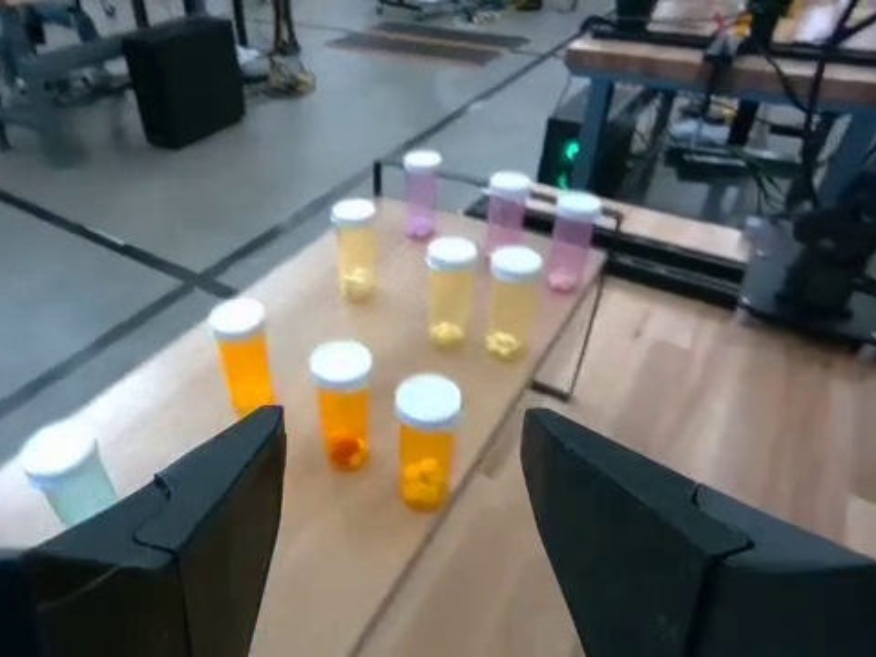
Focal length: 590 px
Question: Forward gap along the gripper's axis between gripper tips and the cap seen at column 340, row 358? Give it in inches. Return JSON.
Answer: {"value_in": 5.4}

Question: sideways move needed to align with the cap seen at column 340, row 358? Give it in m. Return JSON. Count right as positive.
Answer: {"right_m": -0.020}

